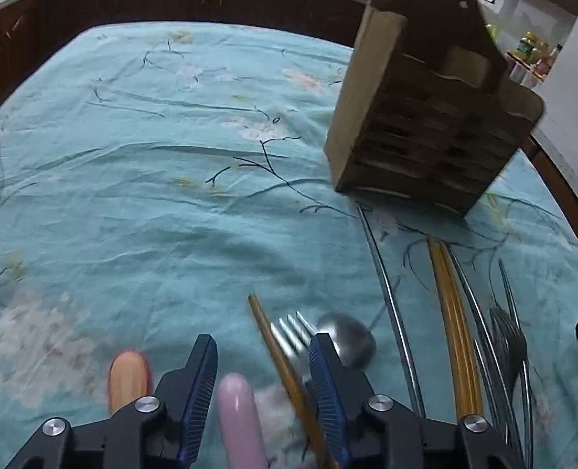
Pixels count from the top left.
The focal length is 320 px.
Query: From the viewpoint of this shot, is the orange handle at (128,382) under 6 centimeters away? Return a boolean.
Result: false
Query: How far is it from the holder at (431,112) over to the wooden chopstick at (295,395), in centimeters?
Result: 20.6
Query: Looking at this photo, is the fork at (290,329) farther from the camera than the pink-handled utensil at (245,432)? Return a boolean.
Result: true
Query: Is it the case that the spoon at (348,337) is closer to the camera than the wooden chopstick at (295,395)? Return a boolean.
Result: false
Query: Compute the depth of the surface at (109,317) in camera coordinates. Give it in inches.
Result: 6.2
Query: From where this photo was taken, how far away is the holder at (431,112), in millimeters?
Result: 211
